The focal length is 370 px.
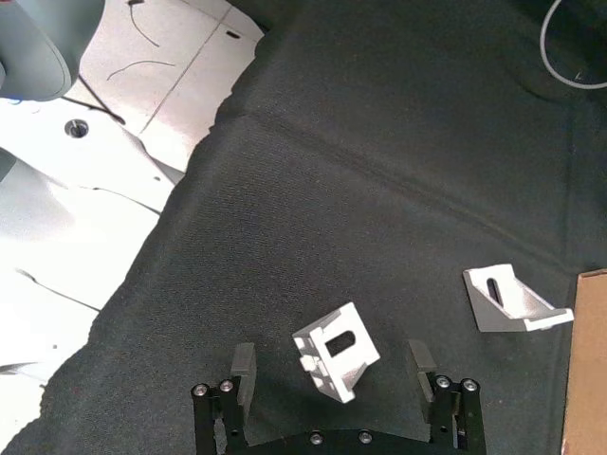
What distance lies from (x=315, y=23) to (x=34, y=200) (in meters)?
0.461

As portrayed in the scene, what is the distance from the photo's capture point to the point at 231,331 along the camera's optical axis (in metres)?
0.199

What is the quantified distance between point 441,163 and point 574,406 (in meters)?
0.177

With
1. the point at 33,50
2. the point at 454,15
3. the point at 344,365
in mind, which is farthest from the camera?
the point at 454,15

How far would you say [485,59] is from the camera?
0.994 feet

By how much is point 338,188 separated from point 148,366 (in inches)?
5.79

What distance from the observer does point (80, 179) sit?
0.569 m

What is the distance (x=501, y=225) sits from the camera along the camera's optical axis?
0.864ft

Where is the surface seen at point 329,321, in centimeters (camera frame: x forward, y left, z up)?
(20.0, -1.4, -5.0)

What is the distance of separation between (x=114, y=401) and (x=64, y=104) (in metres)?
0.645

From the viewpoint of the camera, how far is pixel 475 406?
12.7cm

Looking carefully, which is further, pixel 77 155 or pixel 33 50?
pixel 77 155

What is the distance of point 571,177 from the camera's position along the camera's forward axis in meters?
0.294

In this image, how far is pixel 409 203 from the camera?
9.77 inches

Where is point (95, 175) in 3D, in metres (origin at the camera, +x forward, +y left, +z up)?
(0.586, 0.327, 0.083)

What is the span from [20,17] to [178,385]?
0.721 feet

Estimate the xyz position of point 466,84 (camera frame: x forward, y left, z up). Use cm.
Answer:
(29.0, -12.8, 11.2)

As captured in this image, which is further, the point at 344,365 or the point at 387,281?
the point at 387,281

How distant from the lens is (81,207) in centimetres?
53.3

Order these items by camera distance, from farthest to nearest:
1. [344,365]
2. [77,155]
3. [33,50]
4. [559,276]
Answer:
[77,155]
[559,276]
[33,50]
[344,365]

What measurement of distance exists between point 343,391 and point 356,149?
0.151 meters

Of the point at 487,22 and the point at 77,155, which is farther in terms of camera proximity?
the point at 77,155

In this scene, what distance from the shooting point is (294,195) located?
9.02 inches
